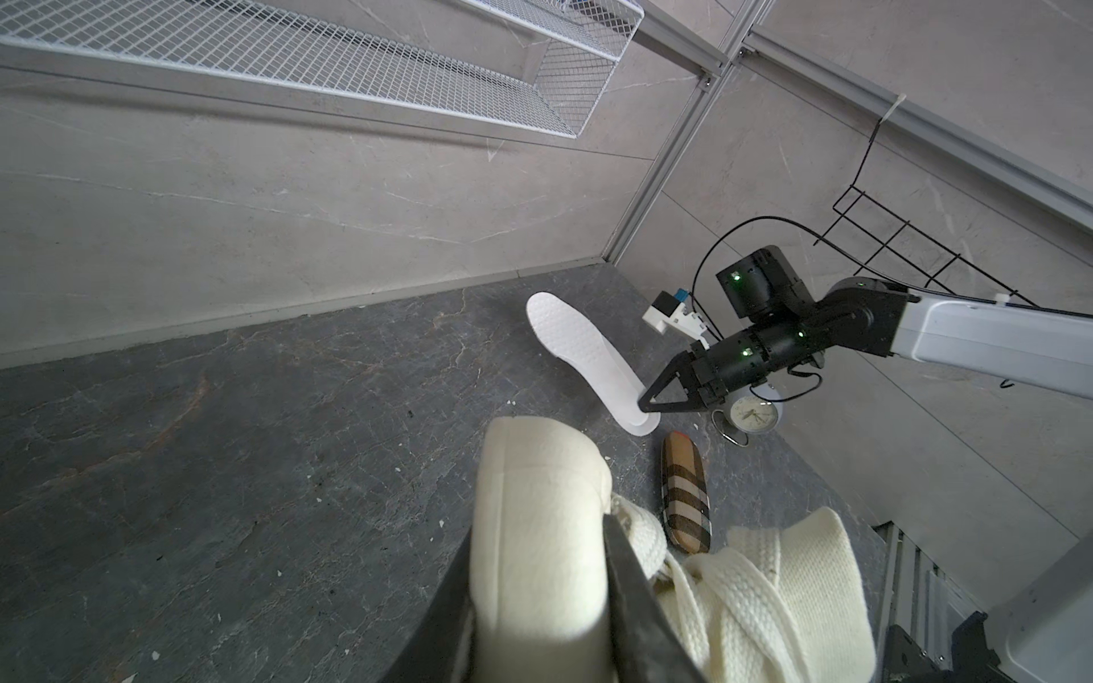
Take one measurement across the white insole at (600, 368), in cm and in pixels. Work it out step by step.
Physical span ≈ 23.8 cm
Edge pixels: (531, 296), (656, 426)
Span in the image = √((656 - 531)² + (426 - 296)²) = 180 px
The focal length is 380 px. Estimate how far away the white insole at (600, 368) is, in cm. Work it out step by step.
Depth = focal length × physical span / span in the image = 380 × 23.8 / 180 = 50.2 cm
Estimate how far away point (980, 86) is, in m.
0.52
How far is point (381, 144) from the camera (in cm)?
43.7
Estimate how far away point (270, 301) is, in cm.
47.3
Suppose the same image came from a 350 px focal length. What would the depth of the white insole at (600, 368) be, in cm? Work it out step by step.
Depth = focal length × physical span / span in the image = 350 × 23.8 / 180 = 46.3 cm
